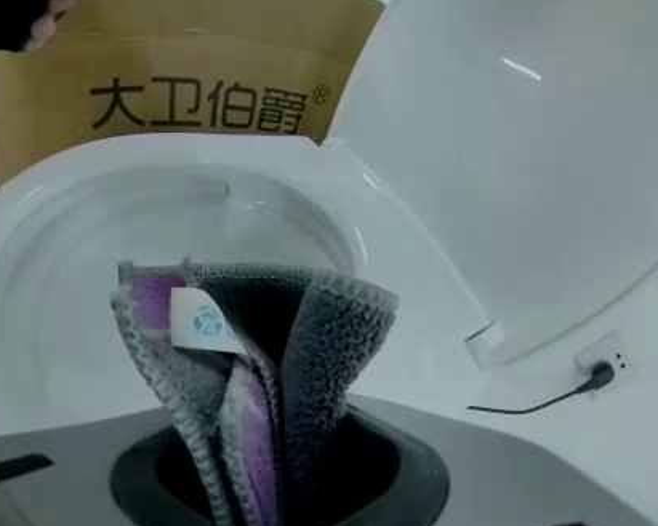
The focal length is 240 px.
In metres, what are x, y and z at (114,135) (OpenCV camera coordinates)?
(-0.316, -0.203, 0.255)

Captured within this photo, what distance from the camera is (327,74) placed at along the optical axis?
0.357 m

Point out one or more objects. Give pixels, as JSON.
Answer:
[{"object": "open white toilet bowl", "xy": [77, 253]}, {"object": "lid", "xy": [575, 109]}, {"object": "small white label", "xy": [202, 325]}, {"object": "printed cardboard box", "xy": [208, 45]}]

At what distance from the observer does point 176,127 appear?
11.99 inches

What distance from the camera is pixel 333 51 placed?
32.9 cm

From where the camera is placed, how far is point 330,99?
39.7 centimetres

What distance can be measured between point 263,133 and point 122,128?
0.765 feet

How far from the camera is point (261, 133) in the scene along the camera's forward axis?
38.7 cm

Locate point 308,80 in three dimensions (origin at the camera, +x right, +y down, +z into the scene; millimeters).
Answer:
(-25, -307, 353)

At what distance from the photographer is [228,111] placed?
0.331 meters

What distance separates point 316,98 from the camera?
0.383 metres

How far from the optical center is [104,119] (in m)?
0.231
